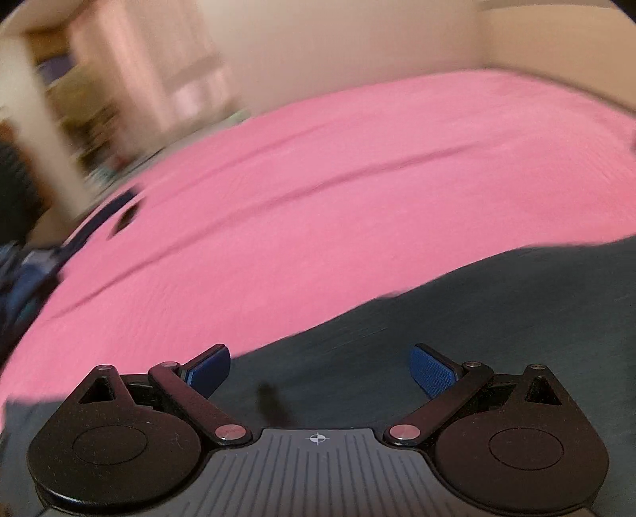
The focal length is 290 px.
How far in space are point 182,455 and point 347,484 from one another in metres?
0.031

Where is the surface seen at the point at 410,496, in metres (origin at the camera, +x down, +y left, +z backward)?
(0.040, -0.018, -0.040)

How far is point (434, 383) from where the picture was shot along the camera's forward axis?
0.314 ft

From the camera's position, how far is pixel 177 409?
0.208ft

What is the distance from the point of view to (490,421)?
5.2cm

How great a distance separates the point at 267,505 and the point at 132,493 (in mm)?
25

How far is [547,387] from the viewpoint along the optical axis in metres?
0.063

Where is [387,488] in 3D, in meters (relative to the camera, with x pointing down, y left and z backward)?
(0.038, -0.014, -0.042)

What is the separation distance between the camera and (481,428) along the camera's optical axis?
0.051m

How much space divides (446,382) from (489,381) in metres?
0.016

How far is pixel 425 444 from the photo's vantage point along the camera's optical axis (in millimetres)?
52

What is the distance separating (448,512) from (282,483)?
0.029 meters

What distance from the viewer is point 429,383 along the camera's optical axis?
0.099 metres

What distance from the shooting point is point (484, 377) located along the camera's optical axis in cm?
7.4

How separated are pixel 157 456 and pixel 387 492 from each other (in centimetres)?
4.4

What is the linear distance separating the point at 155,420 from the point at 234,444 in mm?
19

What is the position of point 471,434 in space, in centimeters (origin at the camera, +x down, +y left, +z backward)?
(3.4, -3.4, -4.9)

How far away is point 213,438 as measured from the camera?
0.054 m
